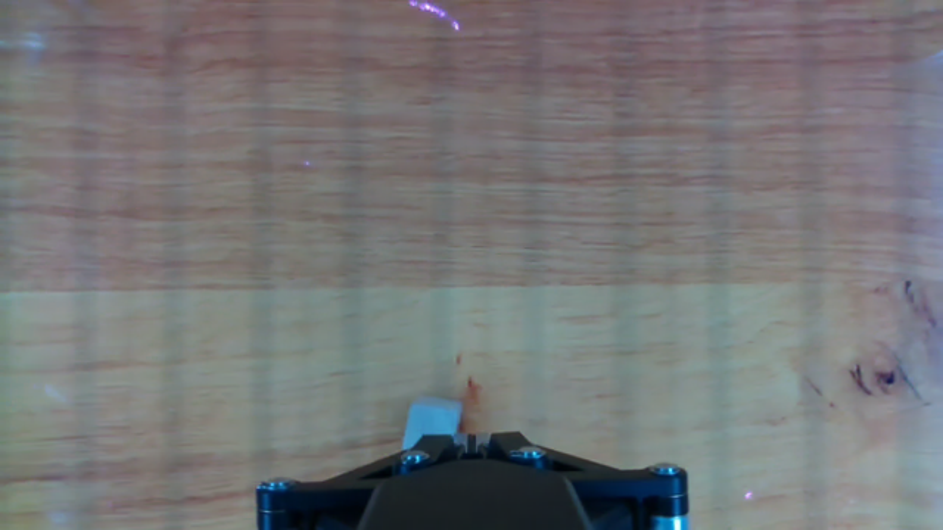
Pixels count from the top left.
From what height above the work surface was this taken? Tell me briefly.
The camera is 294 mm above the work surface.

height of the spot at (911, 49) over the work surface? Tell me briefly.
Relative to the work surface, the height of the spot at (911, 49) is 0 mm.

